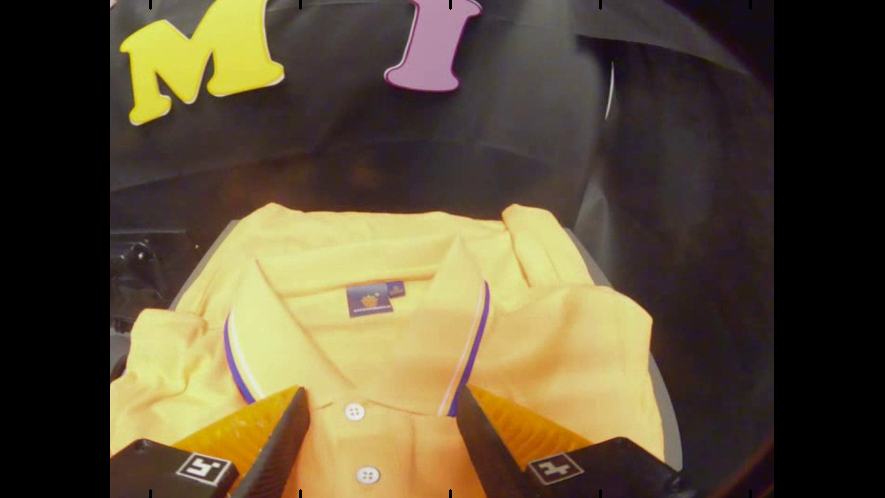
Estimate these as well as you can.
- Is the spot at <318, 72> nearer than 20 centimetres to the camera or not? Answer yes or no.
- no
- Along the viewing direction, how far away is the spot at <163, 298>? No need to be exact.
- roughly 29 centimetres
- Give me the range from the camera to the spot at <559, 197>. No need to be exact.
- roughly 65 centimetres
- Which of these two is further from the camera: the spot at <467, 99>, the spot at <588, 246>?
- the spot at <588, 246>
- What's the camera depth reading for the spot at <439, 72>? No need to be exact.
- roughly 45 centimetres
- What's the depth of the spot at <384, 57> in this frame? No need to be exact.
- roughly 42 centimetres
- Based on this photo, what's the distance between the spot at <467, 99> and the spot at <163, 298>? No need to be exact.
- roughly 64 centimetres
